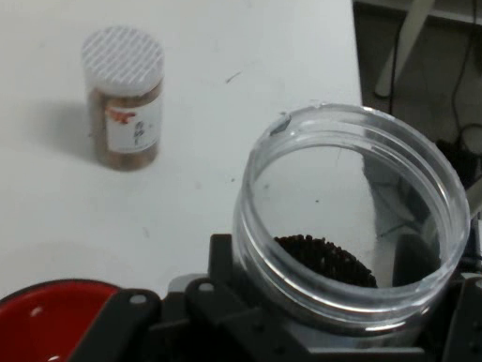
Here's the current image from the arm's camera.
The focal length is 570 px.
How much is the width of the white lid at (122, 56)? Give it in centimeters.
6.2 cm
